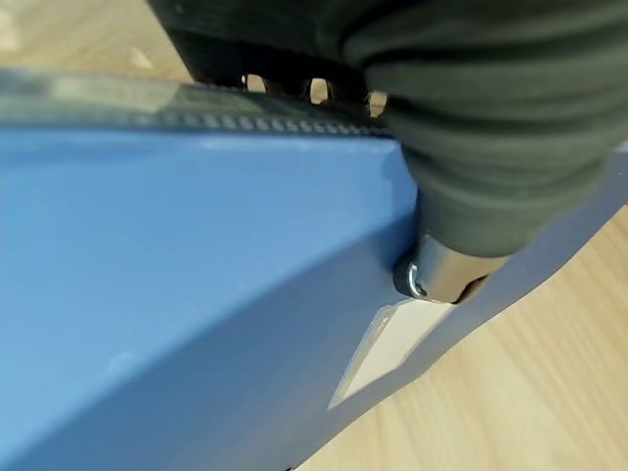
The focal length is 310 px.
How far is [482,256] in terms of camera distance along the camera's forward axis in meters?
0.079

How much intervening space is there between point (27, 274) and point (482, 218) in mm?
86

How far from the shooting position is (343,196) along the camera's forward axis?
2.93 inches

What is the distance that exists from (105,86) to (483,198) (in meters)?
0.076

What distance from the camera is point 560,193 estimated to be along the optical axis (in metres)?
0.062

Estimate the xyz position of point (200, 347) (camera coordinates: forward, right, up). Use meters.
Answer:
(0.079, -0.031, -0.025)

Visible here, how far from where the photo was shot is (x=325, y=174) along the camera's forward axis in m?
0.069

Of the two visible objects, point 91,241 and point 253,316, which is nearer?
point 91,241

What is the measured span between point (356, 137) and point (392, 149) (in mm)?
10

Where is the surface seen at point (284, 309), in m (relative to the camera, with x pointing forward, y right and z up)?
(0.088, -0.011, -0.016)

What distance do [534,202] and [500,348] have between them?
29.4 cm

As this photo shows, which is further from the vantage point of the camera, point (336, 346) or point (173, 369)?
point (336, 346)

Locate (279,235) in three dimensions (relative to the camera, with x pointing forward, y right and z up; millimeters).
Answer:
(69, -10, 4)

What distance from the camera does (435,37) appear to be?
4.8cm

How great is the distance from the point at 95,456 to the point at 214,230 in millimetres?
75

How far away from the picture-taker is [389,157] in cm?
7.5

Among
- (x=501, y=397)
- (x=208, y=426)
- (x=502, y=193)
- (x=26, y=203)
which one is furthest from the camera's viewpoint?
(x=501, y=397)

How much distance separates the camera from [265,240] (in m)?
0.068

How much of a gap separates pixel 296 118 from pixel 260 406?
0.106 meters

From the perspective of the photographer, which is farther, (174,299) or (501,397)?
(501,397)

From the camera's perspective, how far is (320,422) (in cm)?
18.0

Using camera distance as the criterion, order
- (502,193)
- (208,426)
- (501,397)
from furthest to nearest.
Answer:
(501,397) > (208,426) > (502,193)

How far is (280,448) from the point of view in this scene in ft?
0.547
